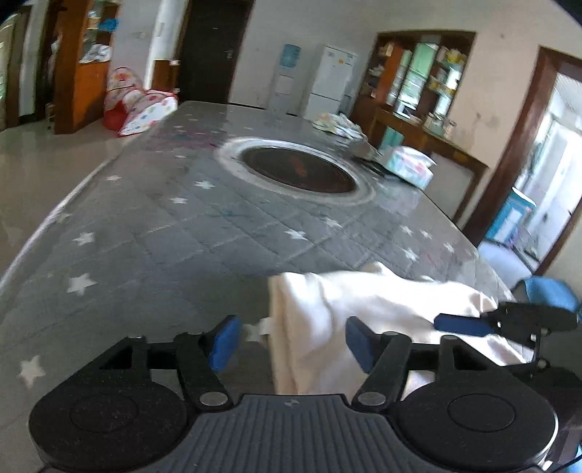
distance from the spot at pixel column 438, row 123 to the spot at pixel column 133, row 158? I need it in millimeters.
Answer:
That's roughly 2466 millimeters.
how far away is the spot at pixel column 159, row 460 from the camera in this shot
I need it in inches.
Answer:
Estimated at 1.4 inches.
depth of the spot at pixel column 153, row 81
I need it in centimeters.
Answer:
275.2 centimeters or so.
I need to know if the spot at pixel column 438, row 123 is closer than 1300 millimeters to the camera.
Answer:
no
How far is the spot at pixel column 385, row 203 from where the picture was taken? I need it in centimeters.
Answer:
It's 48.1 centimeters away.
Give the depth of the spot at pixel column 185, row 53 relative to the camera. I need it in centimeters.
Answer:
Close to 310.5 centimeters.
